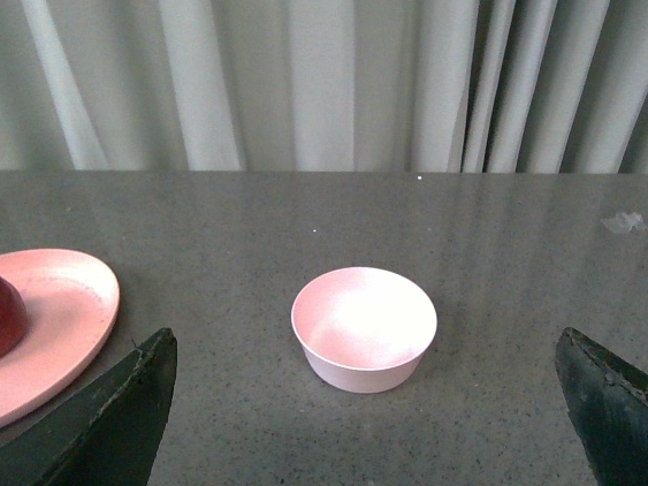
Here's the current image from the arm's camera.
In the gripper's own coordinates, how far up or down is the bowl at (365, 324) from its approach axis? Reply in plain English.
The gripper should go 22.0 cm down.
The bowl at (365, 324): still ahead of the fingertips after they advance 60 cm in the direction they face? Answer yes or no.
No
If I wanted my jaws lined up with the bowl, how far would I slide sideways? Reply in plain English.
Close to 2.6 cm right.
